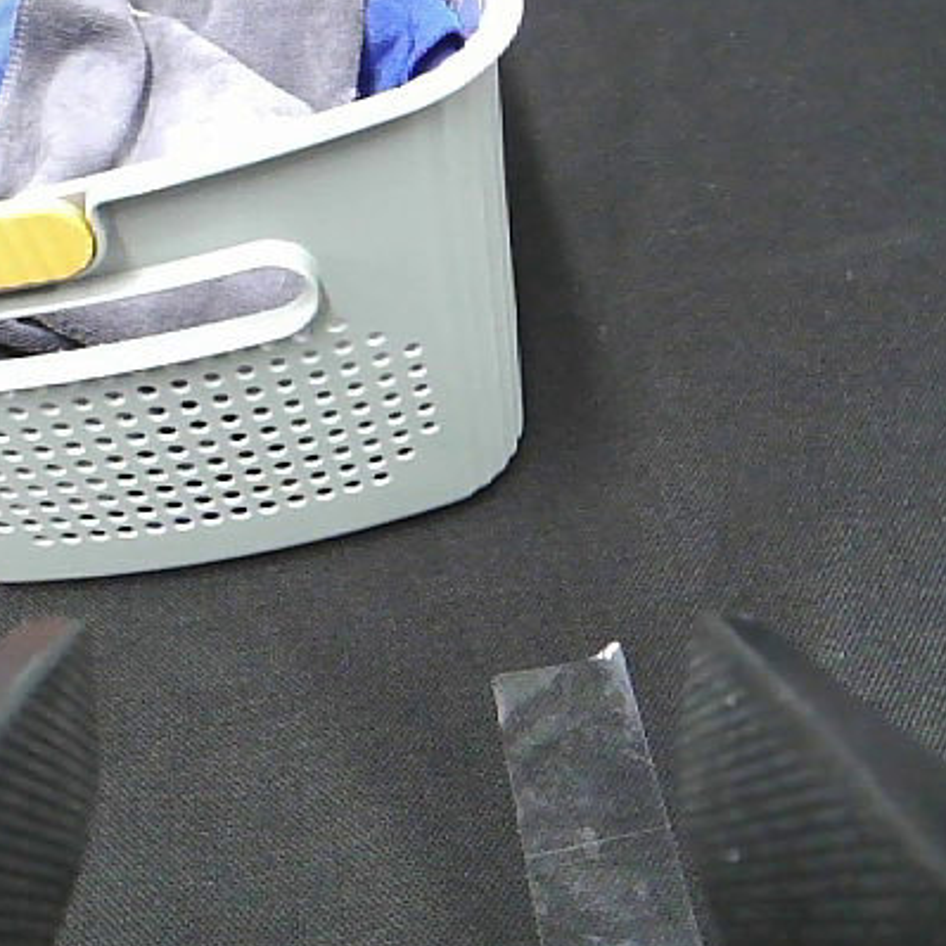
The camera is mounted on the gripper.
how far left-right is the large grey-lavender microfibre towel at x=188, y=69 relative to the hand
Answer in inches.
Left: 3.0 in
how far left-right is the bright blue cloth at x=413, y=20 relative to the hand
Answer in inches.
Right: 0.8 in
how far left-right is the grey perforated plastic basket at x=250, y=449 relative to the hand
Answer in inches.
Left: 1.6 in
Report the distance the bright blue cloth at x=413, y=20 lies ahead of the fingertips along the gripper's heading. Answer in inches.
17.3 in
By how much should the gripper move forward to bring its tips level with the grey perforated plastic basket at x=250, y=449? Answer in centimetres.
25.7 cm
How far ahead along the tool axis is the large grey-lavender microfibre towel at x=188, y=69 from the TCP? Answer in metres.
0.406 m
